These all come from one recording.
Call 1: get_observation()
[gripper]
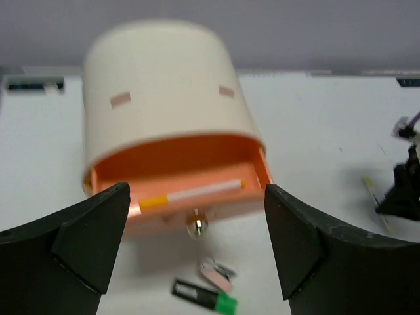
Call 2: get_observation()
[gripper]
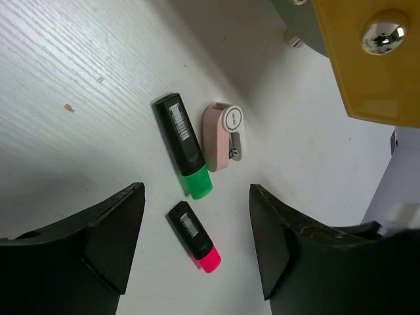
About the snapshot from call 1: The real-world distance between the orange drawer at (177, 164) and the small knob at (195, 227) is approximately 8.9 cm.
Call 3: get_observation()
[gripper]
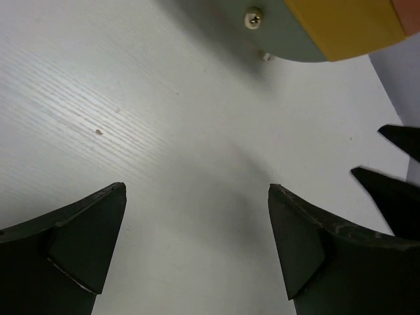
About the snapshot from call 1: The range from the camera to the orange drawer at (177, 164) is 30.9 cm.
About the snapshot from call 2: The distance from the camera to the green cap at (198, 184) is 25.1 cm.
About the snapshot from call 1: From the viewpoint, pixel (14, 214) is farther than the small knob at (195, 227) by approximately 17.7 cm.
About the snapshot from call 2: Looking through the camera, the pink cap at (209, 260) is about 29.5 cm away.
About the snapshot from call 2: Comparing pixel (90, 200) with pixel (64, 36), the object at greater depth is pixel (90, 200).
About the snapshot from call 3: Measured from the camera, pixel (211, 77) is 33.0 cm away.
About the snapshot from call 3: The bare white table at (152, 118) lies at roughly 28.2 cm from the camera.
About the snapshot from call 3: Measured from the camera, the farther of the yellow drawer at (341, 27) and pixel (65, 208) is the yellow drawer at (341, 27).
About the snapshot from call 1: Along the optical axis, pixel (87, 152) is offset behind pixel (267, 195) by 12.7 cm.
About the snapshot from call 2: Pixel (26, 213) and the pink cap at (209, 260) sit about 19.3 cm from each other.
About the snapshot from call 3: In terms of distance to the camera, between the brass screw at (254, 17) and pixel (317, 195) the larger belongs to pixel (317, 195).
